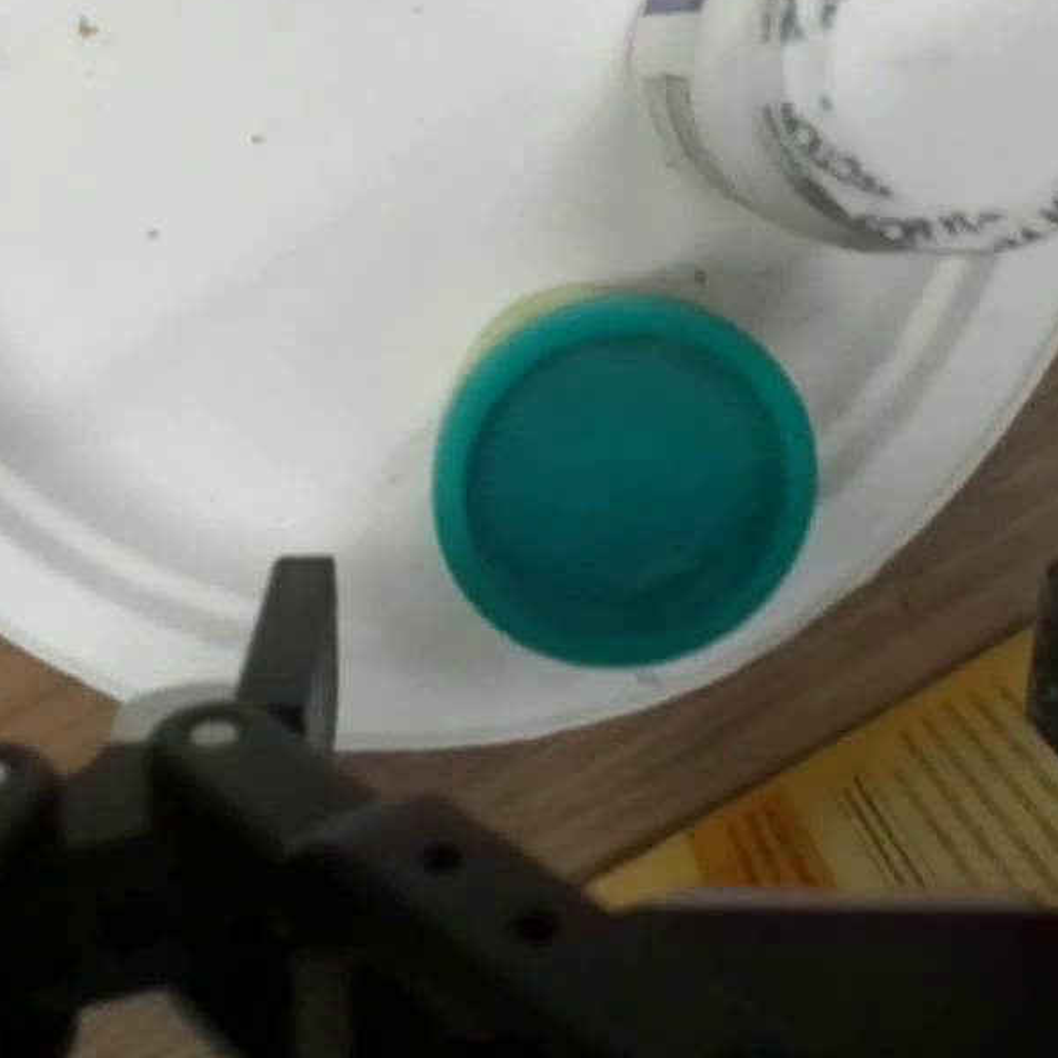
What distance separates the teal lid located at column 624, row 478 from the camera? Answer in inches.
7in

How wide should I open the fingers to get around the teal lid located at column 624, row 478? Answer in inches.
2in

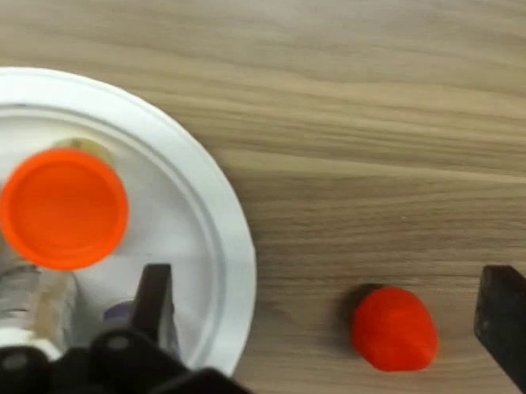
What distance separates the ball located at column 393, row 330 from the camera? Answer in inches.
12in

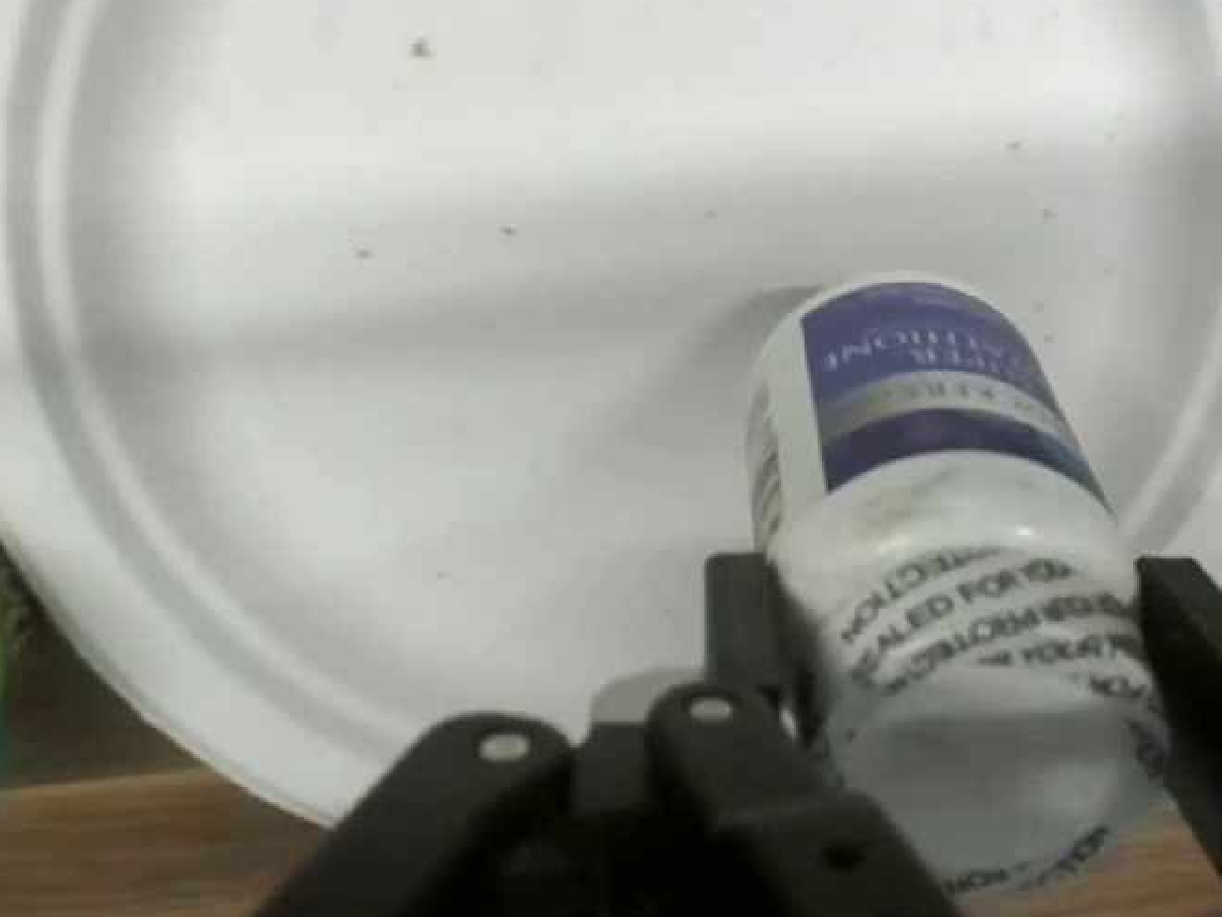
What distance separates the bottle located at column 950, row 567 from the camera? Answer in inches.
6in

